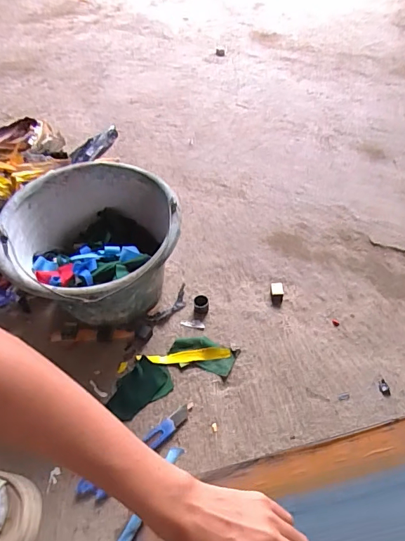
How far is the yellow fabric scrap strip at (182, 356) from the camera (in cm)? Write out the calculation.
Edges: (149, 361), (231, 351)
Actual size ≈ 12.6 cm
Size in the image = √((231 - 149)² + (361 - 351)²) = 83 px
Focal length ≈ 410 px
Depth = focal length · actual size / size in the image = 410 · 12.6 / 83 = 62.2 cm
